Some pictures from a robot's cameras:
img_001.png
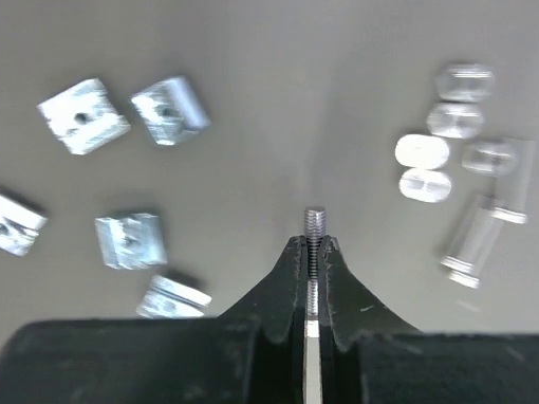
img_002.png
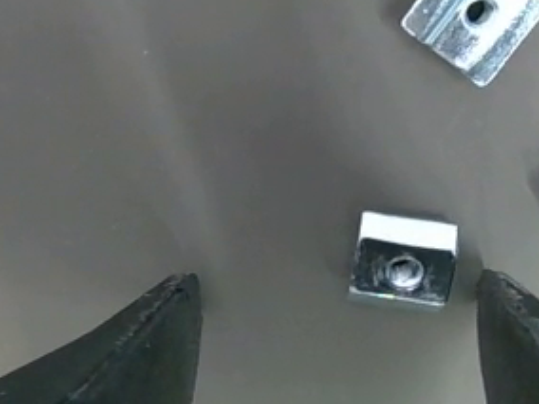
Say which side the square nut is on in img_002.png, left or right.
right
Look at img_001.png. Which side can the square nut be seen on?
left
